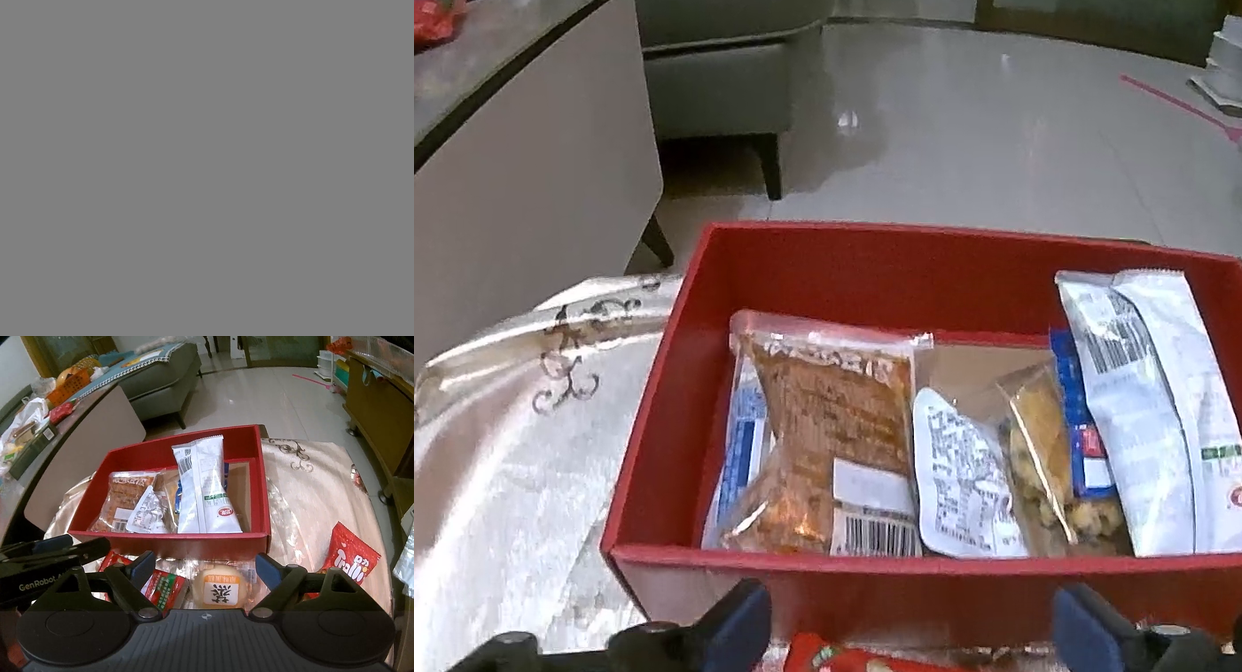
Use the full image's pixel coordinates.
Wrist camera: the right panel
### Compute the depth of the orange-brown pack at pixel (x=833, y=437) in camera coordinates.
(A) 16.1 inches
(B) 9.7 inches
B

### Which one is farther, camera-wise: the red box at pixel (x=979, y=588) or the small white pack at pixel (x=965, y=487)?
(A) the small white pack
(B) the red box
A

### How far away from the viewer does the grey counter at pixel (x=464, y=57) sit?
(A) 16.7 inches
(B) 7.1 inches
(C) 25.7 inches
(D) 10.9 inches
A

### Determine the distance from the surface at (x=479, y=416) to the red box at pixel (x=979, y=588).
(A) 10.2 inches
(B) 4.9 inches
(C) 21.3 inches
(D) 2.4 inches
A

### How much extra distance from the camera does the surface at (x=643, y=365) have compared with the long white pack at pixel (x=1165, y=410)?
(A) 4.6 inches
(B) 2.5 inches
(C) 8.4 inches
(D) 1.4 inches
A

### Does the surface at (x=825, y=124) lie farther from the camera than the surface at (x=916, y=532)?
(A) Yes
(B) No
A

